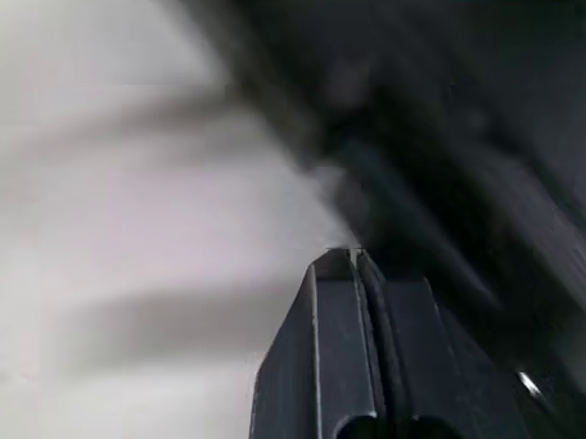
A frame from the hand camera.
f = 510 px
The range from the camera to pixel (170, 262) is 11.4 centimetres.
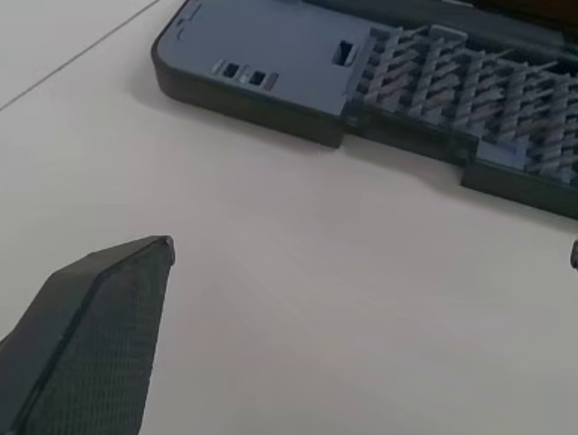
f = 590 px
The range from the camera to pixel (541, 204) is 20.9 centimetres.
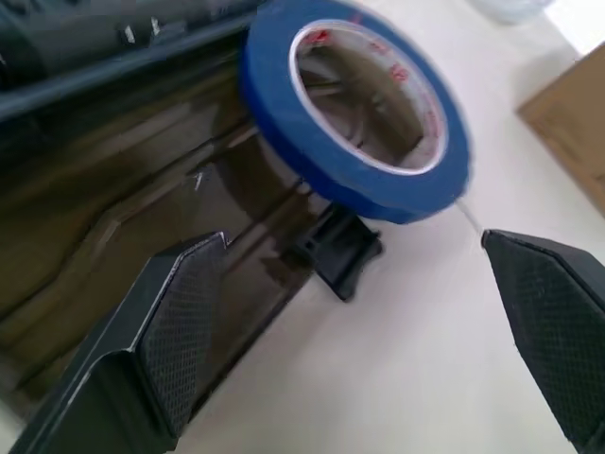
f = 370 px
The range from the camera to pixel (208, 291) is 8.7 centimetres.
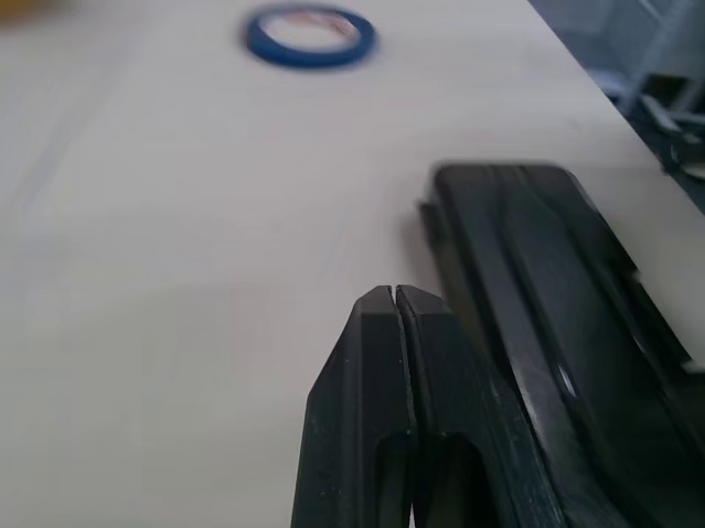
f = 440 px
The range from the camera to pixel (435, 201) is 22.5 centimetres.
